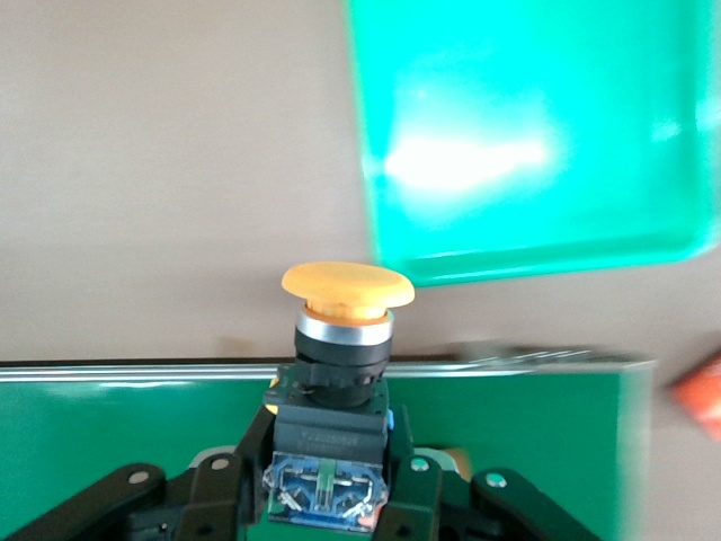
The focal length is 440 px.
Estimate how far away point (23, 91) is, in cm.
36.0
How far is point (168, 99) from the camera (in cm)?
35.3
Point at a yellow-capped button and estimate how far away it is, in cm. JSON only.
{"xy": [354, 293], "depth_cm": 12.3}
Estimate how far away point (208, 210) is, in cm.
36.4
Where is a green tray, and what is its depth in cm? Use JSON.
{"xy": [536, 132], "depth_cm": 33.8}
